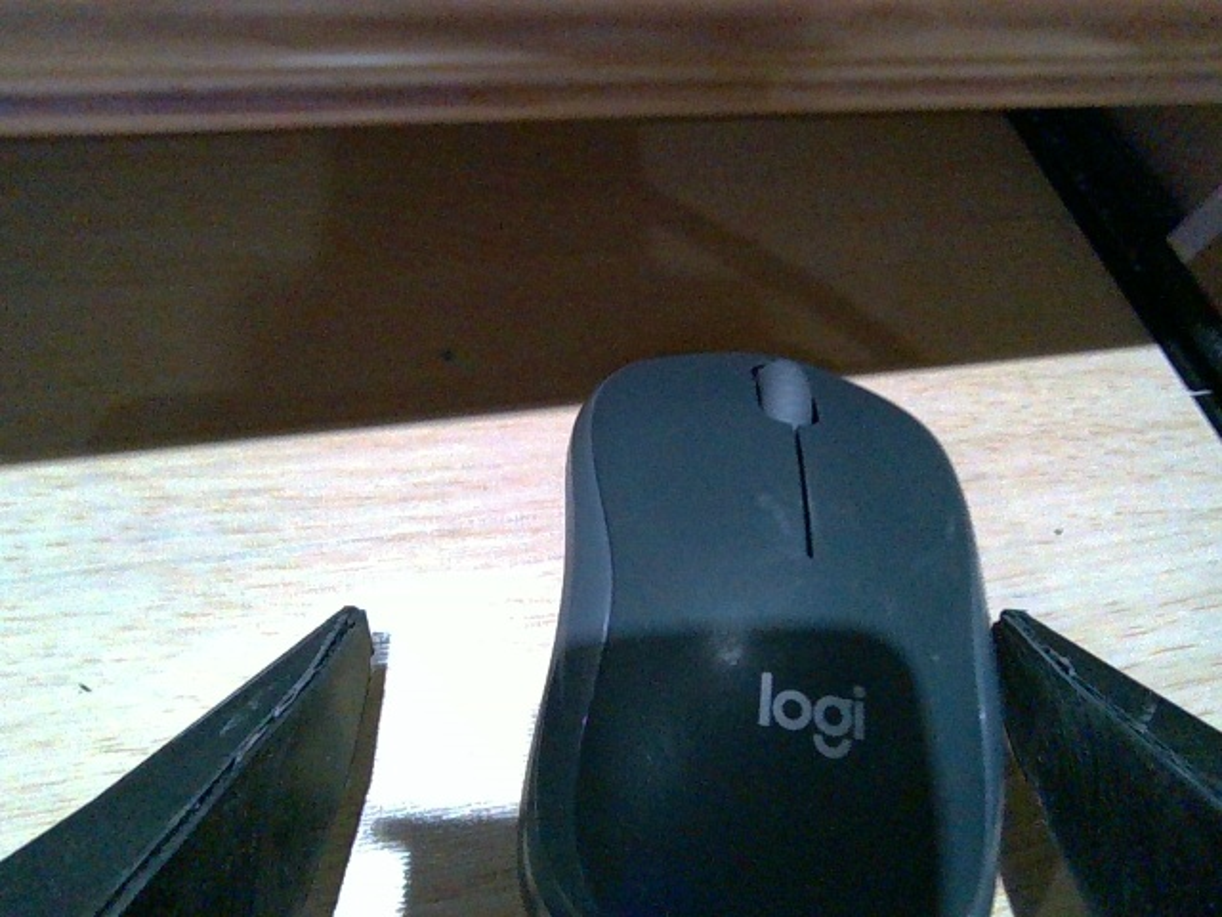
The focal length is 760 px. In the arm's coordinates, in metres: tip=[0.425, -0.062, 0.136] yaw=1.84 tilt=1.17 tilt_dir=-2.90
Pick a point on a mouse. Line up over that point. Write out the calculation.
Mouse: pixel (764, 652)
Going straight down, the gripper lands at: (671, 638)
Error right in the image ~ 0.009 m
Error up in the image ~ -0.007 m
Image right, in the arm's axes = (cos(yaw), sin(yaw)) = (cos(1.84), sin(1.84)) = (-0.266, 0.964)
Image up, in the arm's axes = (-sin(yaw), cos(yaw)) = (-0.964, -0.266)
Move = error right * image right + error up * image up = 0.009 * (-0.266, 0.964) + (-0.007) * (-0.964, -0.266) = (0.004, 0.011) m
Goal = tip + move = (0.425, -0.062) + (0.004, 0.011) = (0.429, -0.051) m
Length of the move = sqrt(0.004**2 + 0.011**2) = 0.012 m
Lined up already (within 0.02 m)? 0.012 < 0.02, so yes
